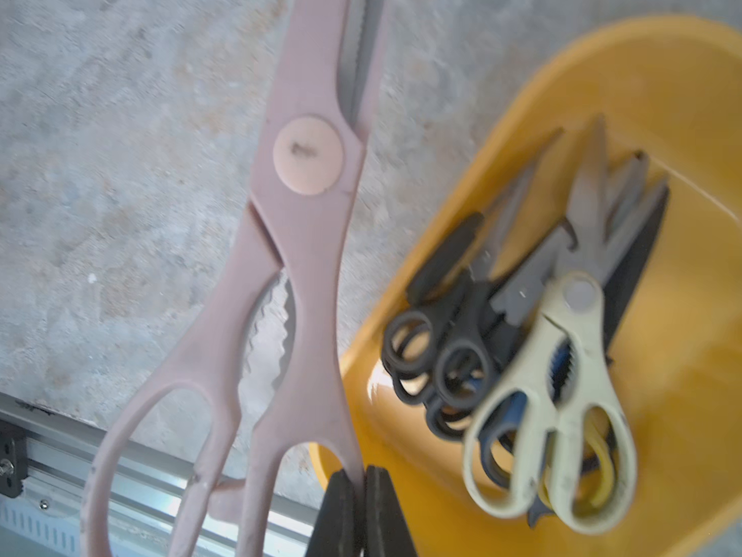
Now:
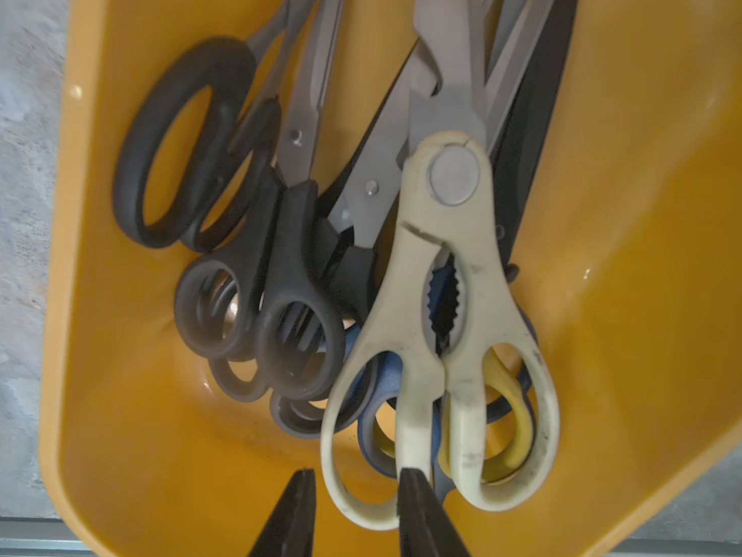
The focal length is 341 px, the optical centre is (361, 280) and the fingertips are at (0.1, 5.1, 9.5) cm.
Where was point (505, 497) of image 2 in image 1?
[589, 524]
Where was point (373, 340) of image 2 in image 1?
[511, 382]
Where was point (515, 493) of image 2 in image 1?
[597, 523]
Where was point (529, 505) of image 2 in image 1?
[607, 535]
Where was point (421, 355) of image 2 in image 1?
[543, 399]
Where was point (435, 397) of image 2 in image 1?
[547, 429]
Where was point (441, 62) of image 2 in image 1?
[578, 234]
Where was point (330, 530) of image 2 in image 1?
[451, 511]
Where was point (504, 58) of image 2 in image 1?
[616, 238]
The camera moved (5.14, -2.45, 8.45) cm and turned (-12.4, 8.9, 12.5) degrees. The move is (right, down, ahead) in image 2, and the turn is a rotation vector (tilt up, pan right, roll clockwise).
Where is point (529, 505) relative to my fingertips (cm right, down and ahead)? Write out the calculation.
Same point in image 1: (607, 535)
Lens distortion: small
Corrected for the turn = (607, 535) rotated by (12.4, -8.9, -12.5) degrees = (546, 377)
Parallax in y = 377 − 505 = -128 px
Pixels from centre = 377 − 280 = 97 px
Depth = (focal length × move down − pixels from centre × move ahead) / parallax = (341 × (-2.45) − 97 × 8.45) / (-128) = (-835.45 − 819.65) / (-128) = -1655.1 / (-128) = 12.9 cm
Right of the camera ≈ 6.4 cm
Down from the camera ≈ 7.9 cm
Offset = (right, down, depth) − fingertips = (6.4, 7.9, 12.9) − (0.1, 5.1, 9.5) = (6.3, 2.8, 3.4) cm
Is that point where the fingertips would close? no
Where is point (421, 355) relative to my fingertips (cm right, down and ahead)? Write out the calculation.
Same point in image 1: (543, 399)
Lens distortion: small, but non-square pixels can throw off triangulation
Estimated depth ≈ 9.9 cm
Right of the camera ≈ 1.8 cm
Down from the camera ≈ 2.0 cm
Offset = (right, down, depth) − fingertips = (1.8, 2.0, 9.9) − (0.1, 5.1, 9.5) = (1.7, -3.1, 0.4) cm
Is that point where the fingertips would close? no
